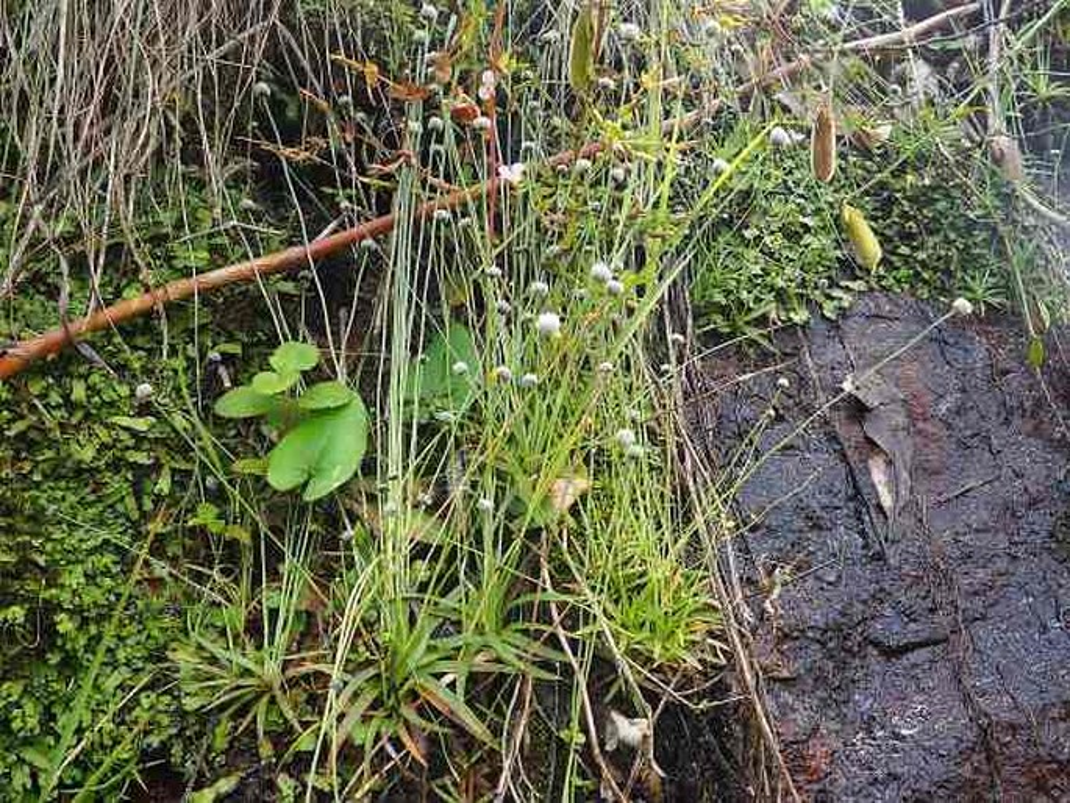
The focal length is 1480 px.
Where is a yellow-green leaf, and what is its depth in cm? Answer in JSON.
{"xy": [861, 238], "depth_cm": 76.0}
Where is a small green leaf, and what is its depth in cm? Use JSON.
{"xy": [321, 450], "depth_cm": 72.8}
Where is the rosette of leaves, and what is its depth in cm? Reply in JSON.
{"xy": [303, 422], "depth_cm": 73.9}
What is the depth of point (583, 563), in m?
0.726
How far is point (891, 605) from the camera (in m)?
0.748
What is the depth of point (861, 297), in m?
0.874
